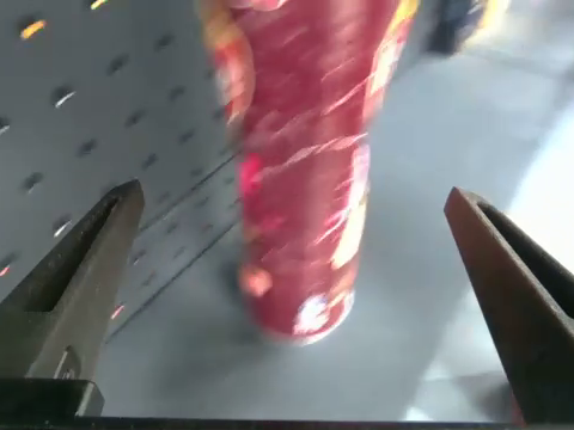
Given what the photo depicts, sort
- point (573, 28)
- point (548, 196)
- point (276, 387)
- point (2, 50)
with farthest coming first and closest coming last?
point (573, 28), point (548, 196), point (276, 387), point (2, 50)

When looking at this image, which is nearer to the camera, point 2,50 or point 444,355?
point 2,50

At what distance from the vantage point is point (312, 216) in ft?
0.537

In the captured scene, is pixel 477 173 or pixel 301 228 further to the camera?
pixel 477 173

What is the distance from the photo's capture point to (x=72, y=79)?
138 millimetres

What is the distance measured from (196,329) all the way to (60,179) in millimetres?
115

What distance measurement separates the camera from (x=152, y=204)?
0.201m

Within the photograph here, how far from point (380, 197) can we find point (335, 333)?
0.116 metres

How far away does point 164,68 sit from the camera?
169mm

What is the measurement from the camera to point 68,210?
16.1cm

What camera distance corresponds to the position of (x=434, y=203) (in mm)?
299

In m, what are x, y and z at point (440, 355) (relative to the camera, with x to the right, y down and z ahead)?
(0.086, 0.079, 0.224)

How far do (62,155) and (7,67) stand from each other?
0.124 feet

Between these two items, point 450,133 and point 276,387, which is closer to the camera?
point 276,387

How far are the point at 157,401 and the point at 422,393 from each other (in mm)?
139

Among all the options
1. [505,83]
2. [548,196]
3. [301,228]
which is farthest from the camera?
[505,83]

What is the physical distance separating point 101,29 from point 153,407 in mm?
177

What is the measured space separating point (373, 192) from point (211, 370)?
17.3 cm

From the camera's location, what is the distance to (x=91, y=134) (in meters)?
0.154

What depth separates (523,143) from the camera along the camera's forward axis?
1.168ft

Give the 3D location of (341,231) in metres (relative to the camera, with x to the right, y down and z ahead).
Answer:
(0.024, 0.007, 0.175)

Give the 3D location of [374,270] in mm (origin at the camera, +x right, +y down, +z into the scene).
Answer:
(56, 36, 257)

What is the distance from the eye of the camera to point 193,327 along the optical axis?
8.86 inches
